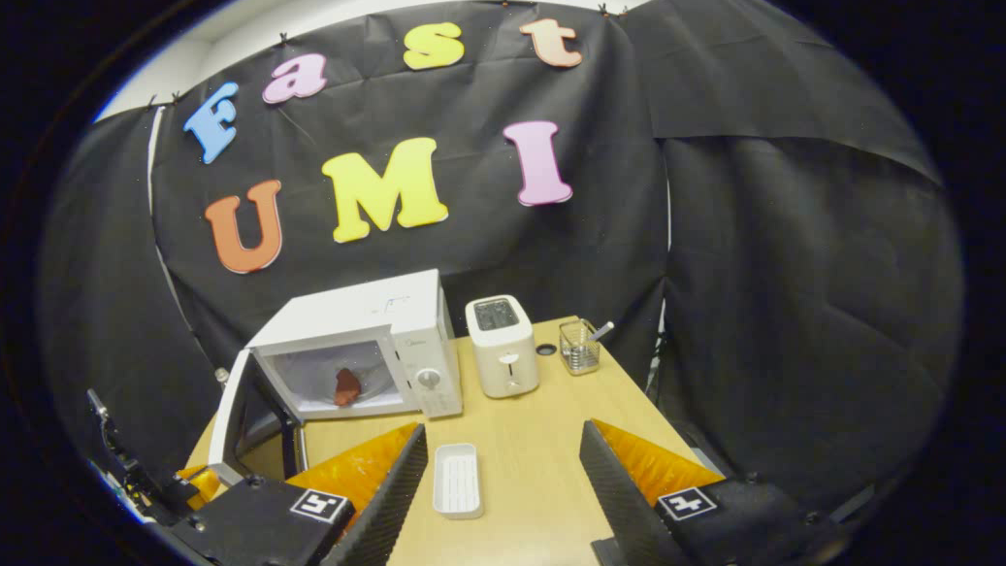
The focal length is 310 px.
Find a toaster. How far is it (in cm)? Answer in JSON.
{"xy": [503, 344], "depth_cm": 59.9}
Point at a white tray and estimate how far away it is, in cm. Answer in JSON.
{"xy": [457, 480], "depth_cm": 44.9}
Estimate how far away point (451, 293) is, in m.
0.99
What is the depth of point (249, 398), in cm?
44.0
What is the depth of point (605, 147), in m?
0.85
